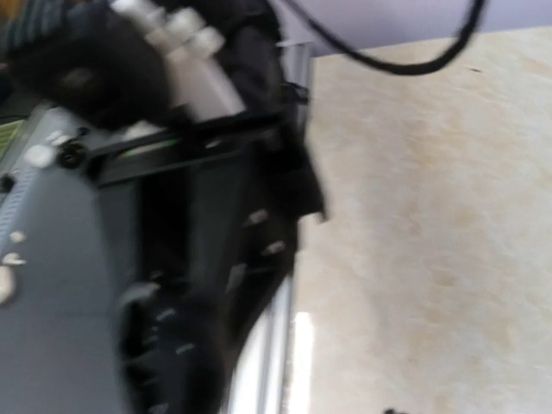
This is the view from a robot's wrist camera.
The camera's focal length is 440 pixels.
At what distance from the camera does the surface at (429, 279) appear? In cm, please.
38.3 cm, roughly.
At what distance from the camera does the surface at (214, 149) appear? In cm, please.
16.3 cm, roughly.
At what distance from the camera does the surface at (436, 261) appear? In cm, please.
39.1 cm, roughly.
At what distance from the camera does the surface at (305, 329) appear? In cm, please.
39.1 cm, roughly.
